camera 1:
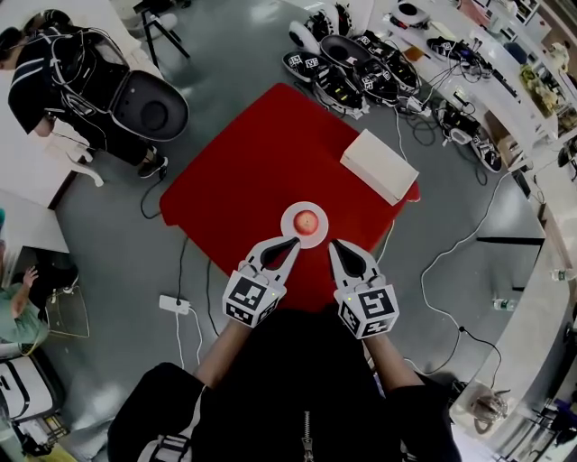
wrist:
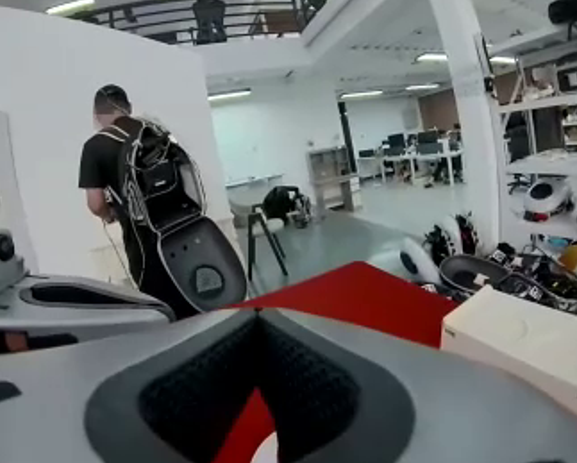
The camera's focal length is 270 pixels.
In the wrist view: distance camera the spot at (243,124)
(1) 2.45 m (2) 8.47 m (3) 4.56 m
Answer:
3
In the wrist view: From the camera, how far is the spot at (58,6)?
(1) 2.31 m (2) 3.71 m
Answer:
2
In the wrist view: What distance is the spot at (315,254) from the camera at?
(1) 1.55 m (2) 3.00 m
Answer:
2
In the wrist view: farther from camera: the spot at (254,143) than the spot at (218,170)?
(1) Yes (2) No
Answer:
1
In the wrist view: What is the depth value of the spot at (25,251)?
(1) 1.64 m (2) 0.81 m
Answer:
1
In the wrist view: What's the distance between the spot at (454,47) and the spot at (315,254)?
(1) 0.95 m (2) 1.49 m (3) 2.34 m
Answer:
3
